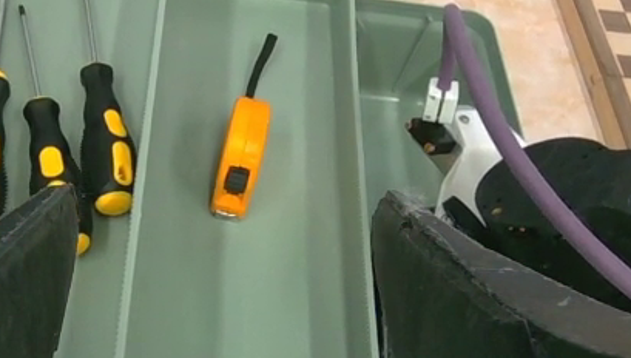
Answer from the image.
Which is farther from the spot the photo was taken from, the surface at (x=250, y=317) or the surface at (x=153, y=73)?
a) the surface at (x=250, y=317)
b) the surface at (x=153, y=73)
a
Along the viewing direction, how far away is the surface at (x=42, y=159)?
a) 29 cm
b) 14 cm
a
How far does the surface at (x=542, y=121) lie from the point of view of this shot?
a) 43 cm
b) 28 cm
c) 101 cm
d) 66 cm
d
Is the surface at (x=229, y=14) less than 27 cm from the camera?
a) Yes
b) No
b
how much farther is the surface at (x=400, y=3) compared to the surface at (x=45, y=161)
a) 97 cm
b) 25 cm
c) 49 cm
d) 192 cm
b
